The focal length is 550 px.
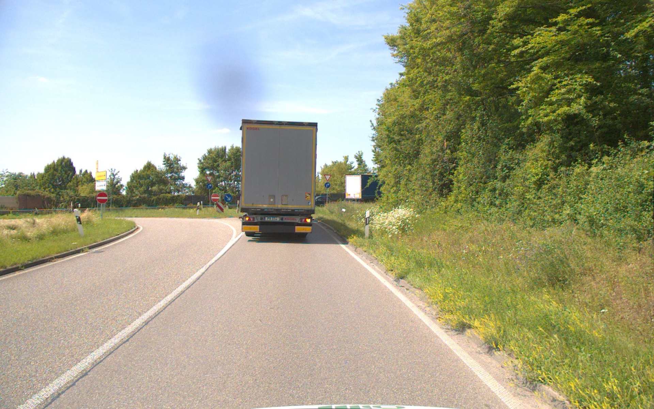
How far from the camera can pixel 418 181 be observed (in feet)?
88.1

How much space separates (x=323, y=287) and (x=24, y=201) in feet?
186

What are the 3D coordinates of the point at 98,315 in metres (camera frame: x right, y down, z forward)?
(-3.06, 1.43, 7.21)

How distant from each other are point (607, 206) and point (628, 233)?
126cm

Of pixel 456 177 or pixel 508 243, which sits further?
pixel 456 177

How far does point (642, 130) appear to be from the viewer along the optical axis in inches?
562

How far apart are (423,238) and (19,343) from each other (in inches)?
565

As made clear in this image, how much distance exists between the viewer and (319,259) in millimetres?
14081

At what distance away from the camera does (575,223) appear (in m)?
11.3

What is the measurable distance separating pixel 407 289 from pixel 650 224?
3992mm

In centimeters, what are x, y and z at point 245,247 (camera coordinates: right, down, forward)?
(-265, 136, 1684)

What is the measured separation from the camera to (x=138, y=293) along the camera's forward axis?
8.86m

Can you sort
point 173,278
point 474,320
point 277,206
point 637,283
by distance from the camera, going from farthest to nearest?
point 277,206
point 173,278
point 637,283
point 474,320

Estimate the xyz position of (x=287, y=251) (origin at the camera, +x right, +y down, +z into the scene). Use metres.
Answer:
(-1.32, 1.39, 16.11)

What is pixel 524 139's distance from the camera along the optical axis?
54.6 feet

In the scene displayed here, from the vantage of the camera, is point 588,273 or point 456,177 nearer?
point 588,273

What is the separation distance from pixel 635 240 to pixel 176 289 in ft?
24.8

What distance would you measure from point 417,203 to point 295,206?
8607mm

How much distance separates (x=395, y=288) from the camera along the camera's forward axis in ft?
31.6

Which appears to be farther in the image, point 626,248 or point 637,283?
point 626,248

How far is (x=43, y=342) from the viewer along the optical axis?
584cm

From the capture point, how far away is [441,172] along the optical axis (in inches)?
878

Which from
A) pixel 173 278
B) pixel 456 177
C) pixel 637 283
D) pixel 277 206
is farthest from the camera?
pixel 456 177
